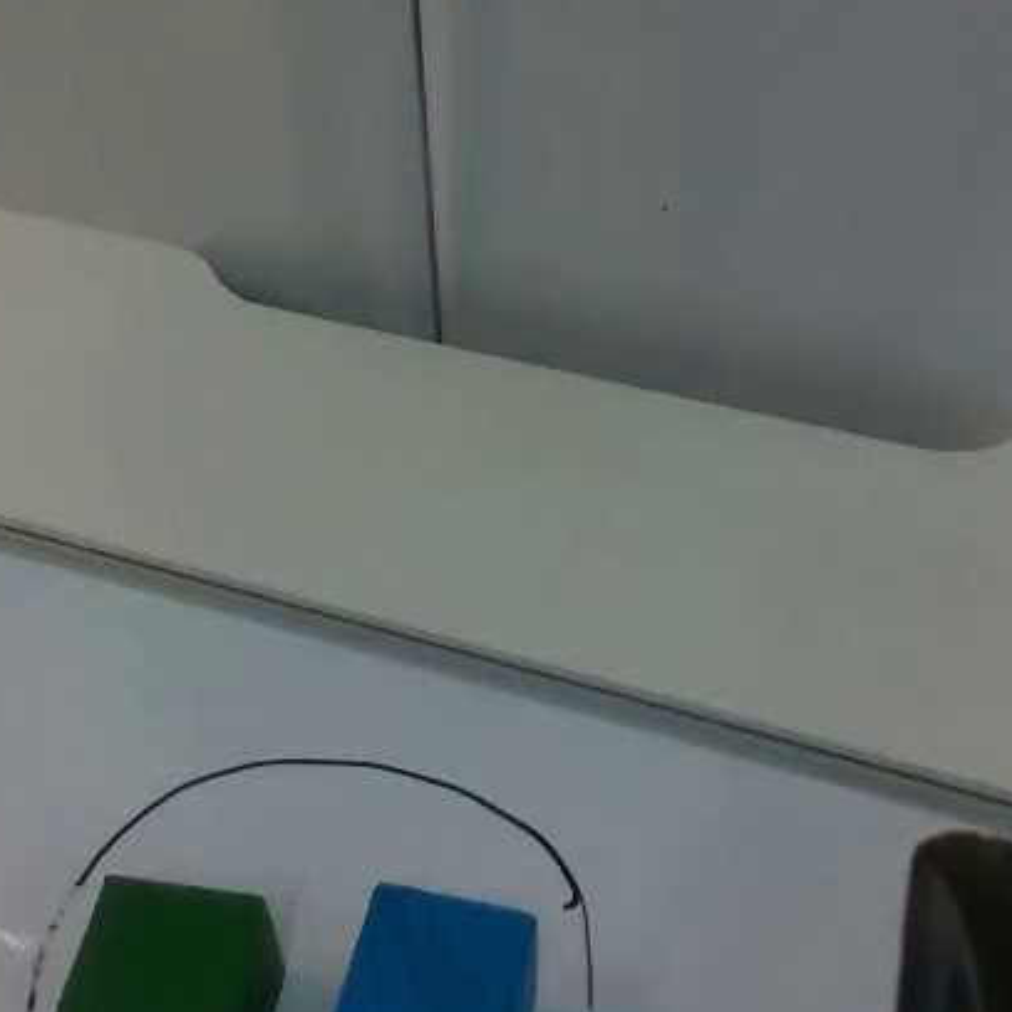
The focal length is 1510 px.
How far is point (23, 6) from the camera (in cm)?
68.8
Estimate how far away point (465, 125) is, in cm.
65.4
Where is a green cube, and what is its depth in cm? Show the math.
Position in the image: (164, 980)
Edge pixels: (67, 974), (275, 1003)
Apparent span = √((275 − 67)² + (1003 − 974)²) = 210 px
True span ≈ 6.4 cm
Depth = focal length × true span ÷ apparent span = 1510 × 6.4 ÷ 210 = 46.0 cm
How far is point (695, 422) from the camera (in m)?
0.664
